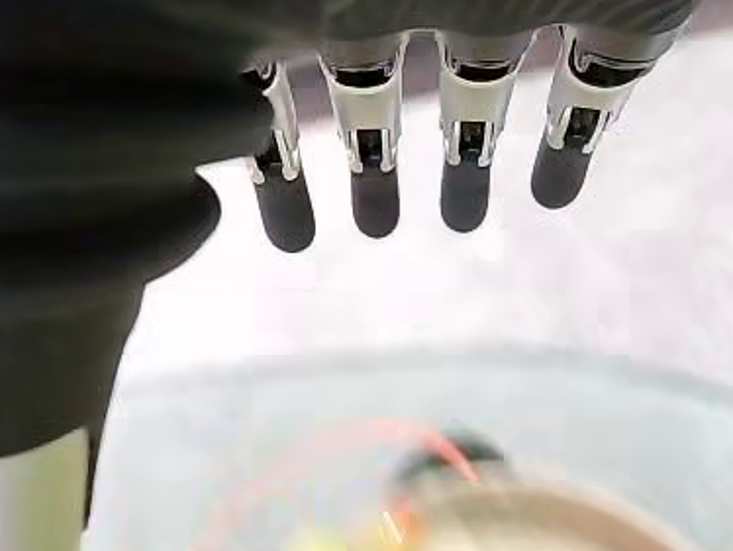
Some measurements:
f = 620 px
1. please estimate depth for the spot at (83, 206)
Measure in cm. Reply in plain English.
The spot at (83, 206) appears at a camera distance of 5.6 cm.
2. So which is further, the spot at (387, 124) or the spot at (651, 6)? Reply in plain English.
Of the spot at (387, 124) and the spot at (651, 6), the more distant from the viewpoint is the spot at (387, 124).
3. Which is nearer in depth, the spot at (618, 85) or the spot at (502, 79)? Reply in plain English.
Between the spot at (502, 79) and the spot at (618, 85), the nearer to the camera turns out to be the spot at (618, 85).
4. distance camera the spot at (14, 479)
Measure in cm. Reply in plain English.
The spot at (14, 479) lies at roughly 7.8 cm from the camera.
